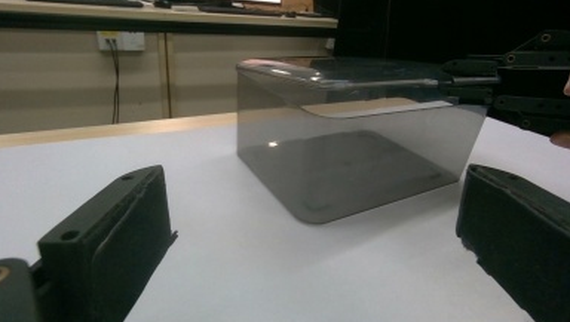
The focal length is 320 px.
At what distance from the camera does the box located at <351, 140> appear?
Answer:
Roughly 25.0 centimetres.
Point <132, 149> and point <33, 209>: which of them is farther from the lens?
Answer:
Point <132, 149>.
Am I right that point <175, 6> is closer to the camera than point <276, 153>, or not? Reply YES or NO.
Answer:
NO.
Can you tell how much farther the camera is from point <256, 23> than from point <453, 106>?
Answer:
Roughly 88.2 centimetres.
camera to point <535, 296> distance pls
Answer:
Roughly 7.1 centimetres.
